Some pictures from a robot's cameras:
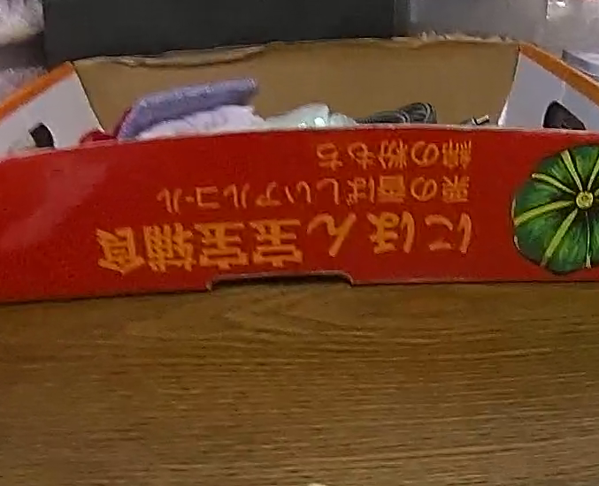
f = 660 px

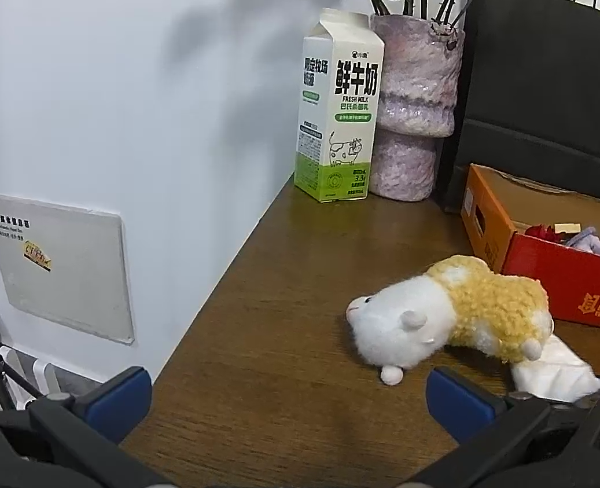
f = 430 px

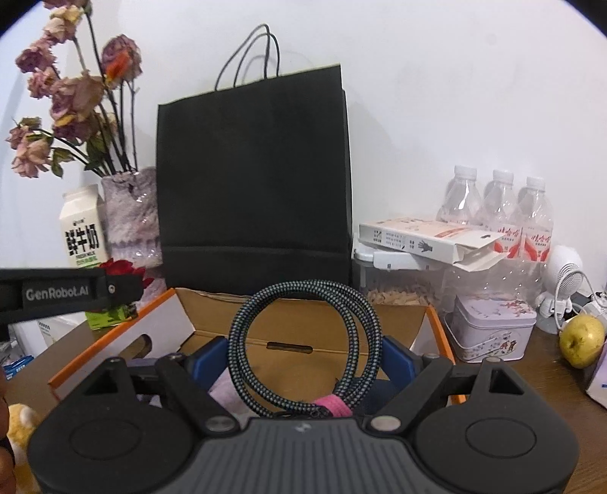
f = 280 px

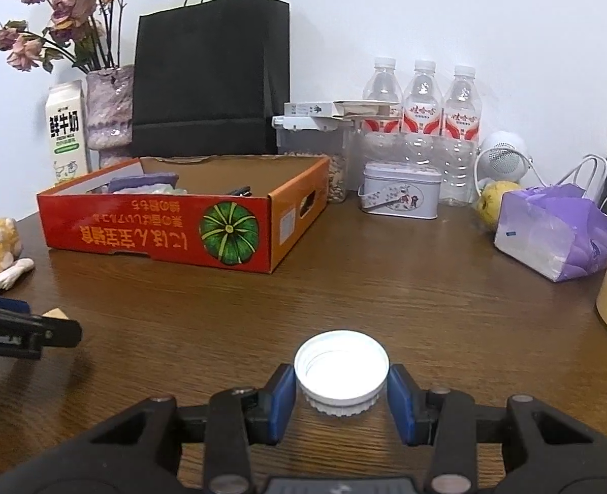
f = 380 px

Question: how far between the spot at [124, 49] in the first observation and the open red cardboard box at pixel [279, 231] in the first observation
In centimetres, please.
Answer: 26.8 centimeters

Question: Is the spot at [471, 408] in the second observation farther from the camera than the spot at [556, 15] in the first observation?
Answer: no

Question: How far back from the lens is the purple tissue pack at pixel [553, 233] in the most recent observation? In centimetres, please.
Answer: 31.4 centimeters

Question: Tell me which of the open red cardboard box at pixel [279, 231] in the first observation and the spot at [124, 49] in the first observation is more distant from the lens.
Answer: the spot at [124, 49] in the first observation

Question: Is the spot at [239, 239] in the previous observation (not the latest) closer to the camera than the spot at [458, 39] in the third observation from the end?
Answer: yes

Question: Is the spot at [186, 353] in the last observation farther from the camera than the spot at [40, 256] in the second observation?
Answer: no

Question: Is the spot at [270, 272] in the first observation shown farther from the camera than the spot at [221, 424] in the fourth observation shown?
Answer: yes

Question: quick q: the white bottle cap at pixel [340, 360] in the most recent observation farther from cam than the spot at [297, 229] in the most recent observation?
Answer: no

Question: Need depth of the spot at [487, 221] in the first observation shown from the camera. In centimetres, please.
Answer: 25.7 centimeters

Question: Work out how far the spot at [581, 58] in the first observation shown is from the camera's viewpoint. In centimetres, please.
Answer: 45.4 centimeters

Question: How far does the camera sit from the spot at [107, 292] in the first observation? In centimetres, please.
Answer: 27.7 centimeters

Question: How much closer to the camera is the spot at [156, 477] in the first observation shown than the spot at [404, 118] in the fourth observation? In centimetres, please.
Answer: 34.4 centimeters

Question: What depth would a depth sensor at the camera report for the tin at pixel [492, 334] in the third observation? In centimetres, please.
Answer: 26.7 centimeters

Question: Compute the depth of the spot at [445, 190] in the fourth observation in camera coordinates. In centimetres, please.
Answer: 55.0 centimeters

